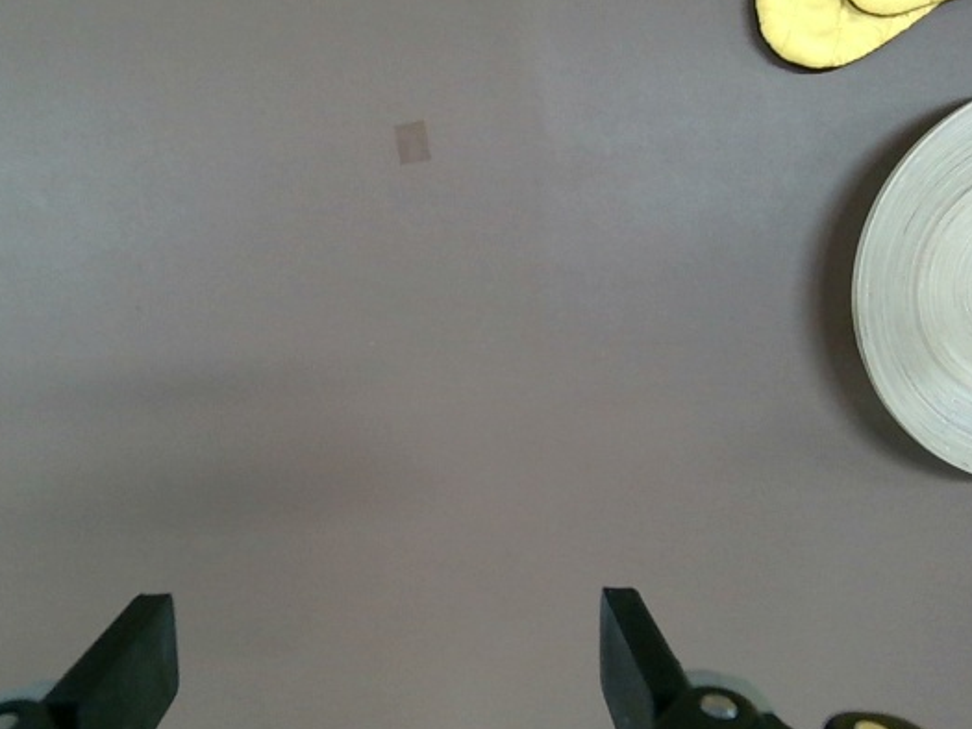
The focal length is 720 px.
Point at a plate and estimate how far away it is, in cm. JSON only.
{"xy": [939, 261], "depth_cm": 52.5}
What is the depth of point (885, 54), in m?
0.529
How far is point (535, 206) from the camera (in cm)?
54.8
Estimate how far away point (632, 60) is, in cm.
53.5
